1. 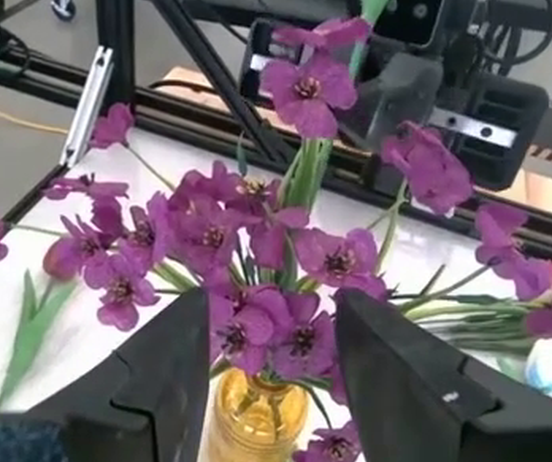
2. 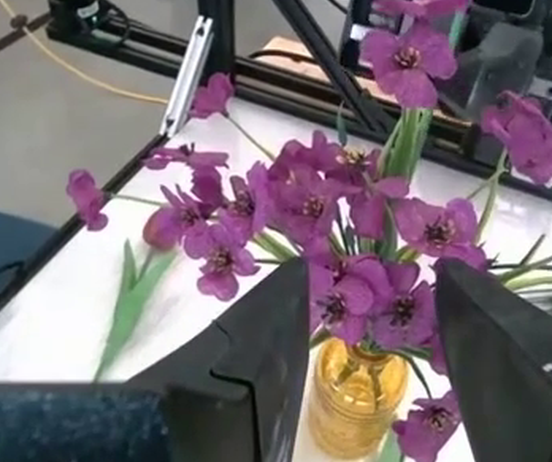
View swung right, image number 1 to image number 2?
no
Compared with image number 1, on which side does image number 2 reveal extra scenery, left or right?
left
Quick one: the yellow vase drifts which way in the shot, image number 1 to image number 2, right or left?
right
